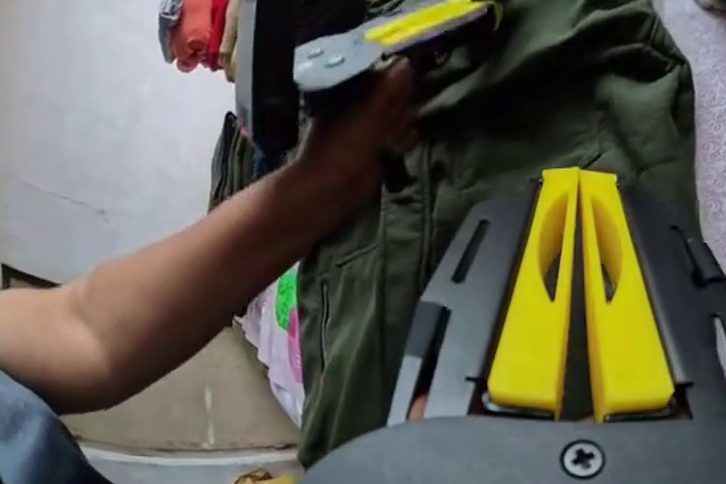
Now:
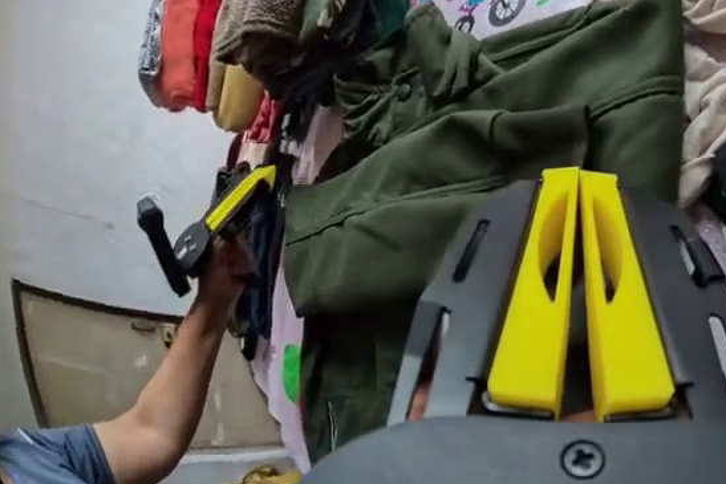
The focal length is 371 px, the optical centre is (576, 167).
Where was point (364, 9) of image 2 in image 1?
out of view
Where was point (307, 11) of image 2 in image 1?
out of view
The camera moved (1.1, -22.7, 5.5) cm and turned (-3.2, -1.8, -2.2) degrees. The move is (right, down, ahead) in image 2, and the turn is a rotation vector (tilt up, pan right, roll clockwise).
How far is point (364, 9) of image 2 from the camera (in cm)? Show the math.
Same point in image 1: out of view, so can't triangulate
Depth by eye ≈ 49.7 cm
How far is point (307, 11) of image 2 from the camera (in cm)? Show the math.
Same point in image 1: out of view, so can't triangulate
Depth by eye ≈ 42.9 cm
